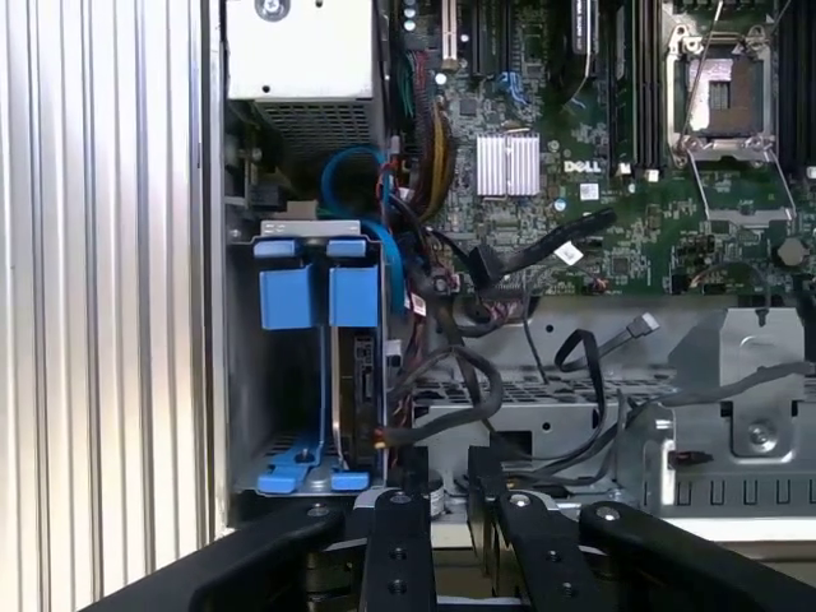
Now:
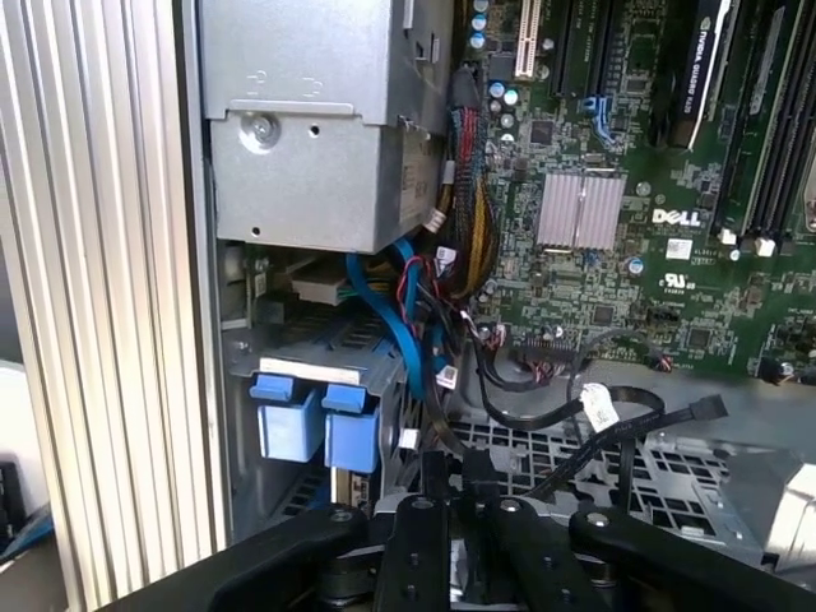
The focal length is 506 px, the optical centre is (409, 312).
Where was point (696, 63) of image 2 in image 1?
[579, 15]
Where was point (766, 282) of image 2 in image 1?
[659, 211]
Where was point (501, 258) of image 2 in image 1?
[448, 213]
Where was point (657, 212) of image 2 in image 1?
[567, 163]
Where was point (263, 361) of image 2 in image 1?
[265, 223]
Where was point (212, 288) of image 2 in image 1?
[221, 150]
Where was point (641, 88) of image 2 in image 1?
[538, 71]
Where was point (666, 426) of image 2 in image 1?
[613, 349]
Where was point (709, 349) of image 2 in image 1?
[630, 274]
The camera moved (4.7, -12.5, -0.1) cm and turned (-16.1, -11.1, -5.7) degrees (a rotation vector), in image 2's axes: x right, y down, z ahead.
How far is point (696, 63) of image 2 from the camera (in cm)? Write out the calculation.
In image 1: (579, 15)
Lens distortion: small
Without the rotation = (579, 15) rotated by (16.1, 11.1, 5.7) degrees = (814, -243)
Disparity in y = -243 - 63 = -306 px
Pixels from centre = -243 - 312 = -555 px
Depth = (focal length · move down - pixels from centre · move ahead) / disparity = (506 · (-12.5) - (-555) · (-0.1)) / (-306) = (-6325 - 55.5) / (-306) = -6380.5 / (-306) = 20.9 cm
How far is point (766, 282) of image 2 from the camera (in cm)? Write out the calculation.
In image 1: (659, 211)
Lens distortion: small
Without the rotation = (659, 211) rotated by (16.1, 11.1, 5.7) degrees = (853, 62)
Disparity in y = 62 - 282 = -220 px
Pixels from centre = 62 - 312 = -250 px
Depth = (focal length · move down - pixels from centre · move ahead) / disparity = (506 · (-12.5) - (-250) · (-0.1)) / (-220) = (-6325 - 25) / (-220) = -6350 / (-220) = 28.9 cm
